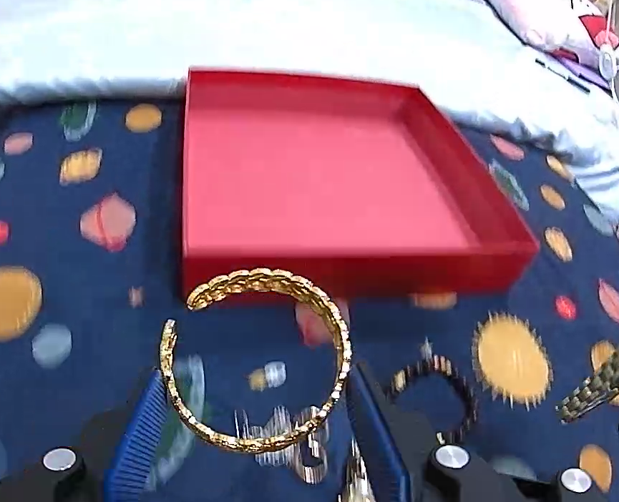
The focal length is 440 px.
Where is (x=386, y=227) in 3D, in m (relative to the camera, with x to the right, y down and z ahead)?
(0.061, -0.018, 0.341)

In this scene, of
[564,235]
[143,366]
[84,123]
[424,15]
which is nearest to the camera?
[143,366]

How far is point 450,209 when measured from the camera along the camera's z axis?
376 millimetres

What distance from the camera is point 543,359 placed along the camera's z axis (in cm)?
28.1

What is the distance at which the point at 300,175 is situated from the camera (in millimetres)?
365

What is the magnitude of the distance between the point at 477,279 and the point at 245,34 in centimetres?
39.2

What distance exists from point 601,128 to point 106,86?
72.5 cm

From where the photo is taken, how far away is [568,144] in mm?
525

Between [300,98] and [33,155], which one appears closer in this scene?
[33,155]

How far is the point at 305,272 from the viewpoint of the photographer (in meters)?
0.251

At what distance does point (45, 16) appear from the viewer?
448 millimetres

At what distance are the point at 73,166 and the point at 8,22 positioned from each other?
32.9cm

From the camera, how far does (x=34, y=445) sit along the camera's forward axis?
0.175 meters

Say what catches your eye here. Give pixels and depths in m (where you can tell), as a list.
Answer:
- gold open bangle (267, 360)
- empty red tray (325, 181): 0.366 m

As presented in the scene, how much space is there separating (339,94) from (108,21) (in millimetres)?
310

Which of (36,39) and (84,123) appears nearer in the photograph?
(84,123)

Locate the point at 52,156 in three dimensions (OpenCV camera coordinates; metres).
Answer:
(-0.221, -0.084, 0.330)

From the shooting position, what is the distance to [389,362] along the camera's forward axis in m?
0.257
